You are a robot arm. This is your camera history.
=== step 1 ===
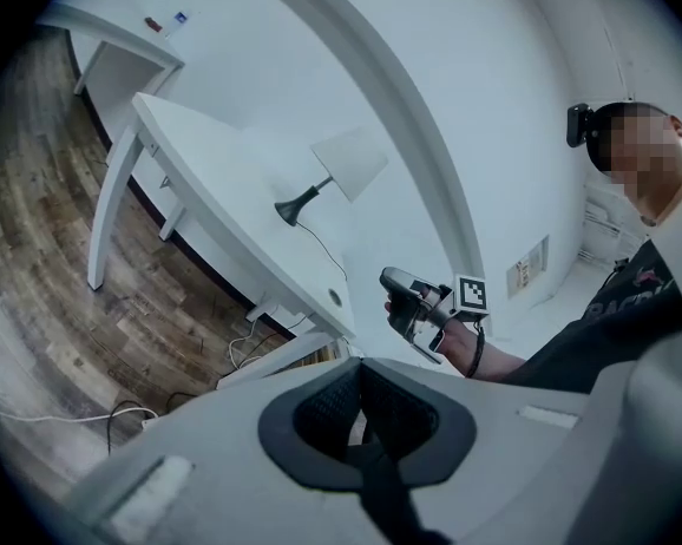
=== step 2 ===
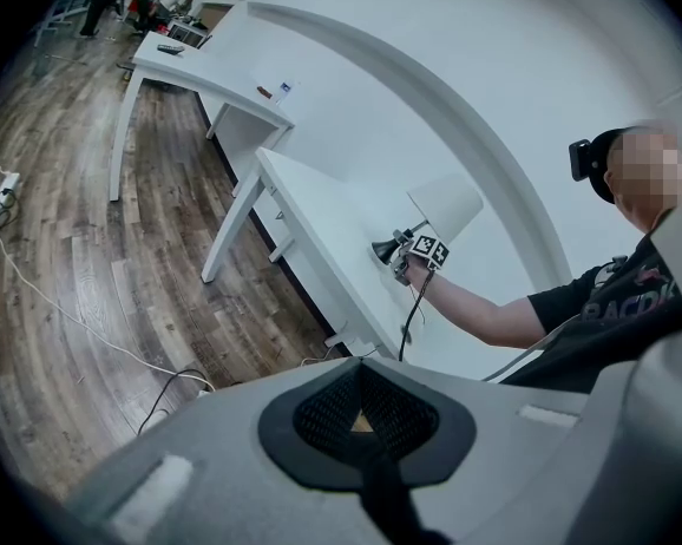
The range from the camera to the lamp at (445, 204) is 44.4 centimeters.
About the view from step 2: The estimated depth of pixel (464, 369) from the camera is 90.4 centimeters.
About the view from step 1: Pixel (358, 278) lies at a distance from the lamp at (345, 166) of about 72.7 centimeters.
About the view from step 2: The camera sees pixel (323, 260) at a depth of 44.3 centimeters.
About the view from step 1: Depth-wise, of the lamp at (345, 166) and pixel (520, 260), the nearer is the lamp at (345, 166).
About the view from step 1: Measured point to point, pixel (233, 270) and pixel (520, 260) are 198.3 centimeters apart.
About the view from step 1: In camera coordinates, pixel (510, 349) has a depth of 121.7 centimeters.
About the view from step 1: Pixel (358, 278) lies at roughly 108.0 centimeters from the camera.
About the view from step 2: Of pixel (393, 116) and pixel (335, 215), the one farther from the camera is pixel (393, 116).
